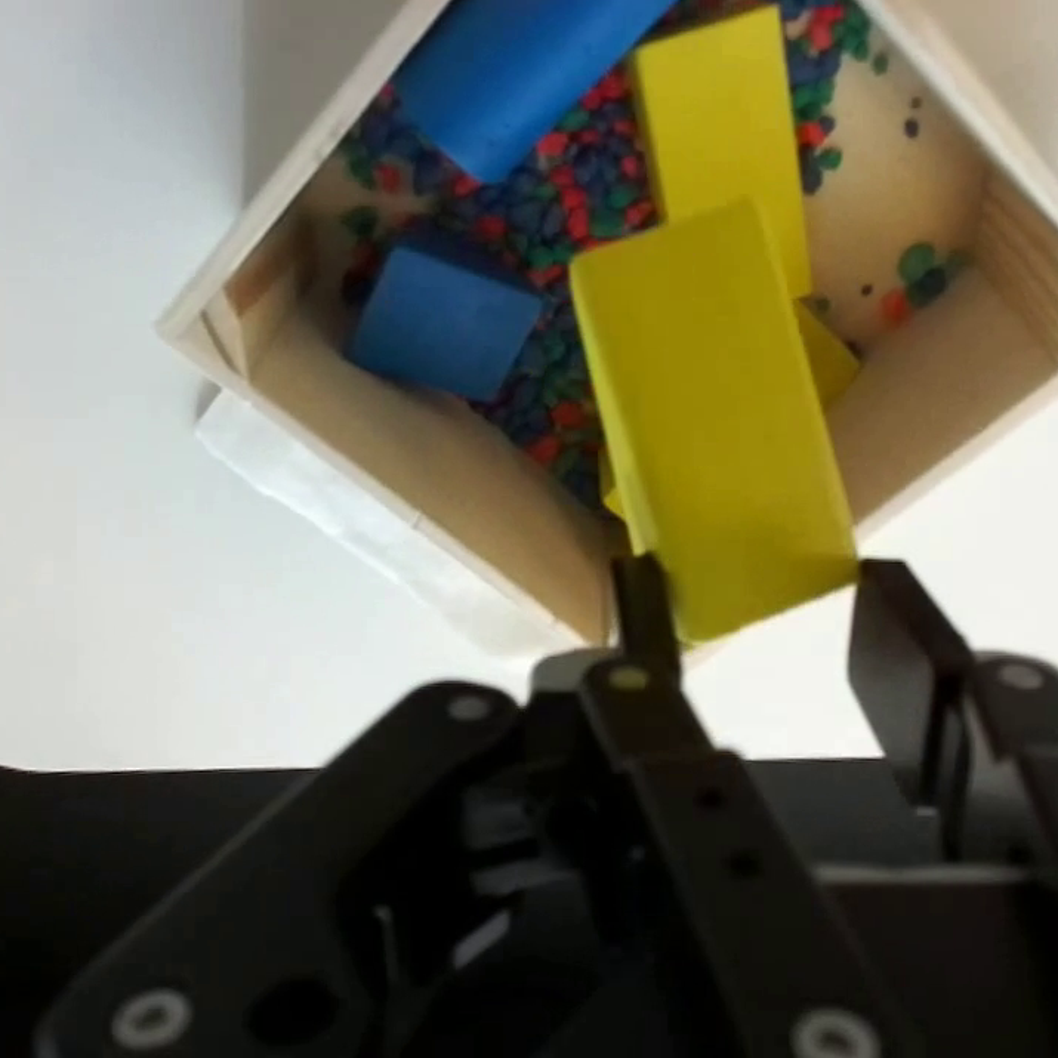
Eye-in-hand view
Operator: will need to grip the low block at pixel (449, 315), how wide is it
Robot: Roughly 3.7 cm
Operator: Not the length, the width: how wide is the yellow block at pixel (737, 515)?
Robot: Roughly 3.2 cm
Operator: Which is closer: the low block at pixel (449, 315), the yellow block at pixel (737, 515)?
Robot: The yellow block
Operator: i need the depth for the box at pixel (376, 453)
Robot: Roughly 23.3 cm
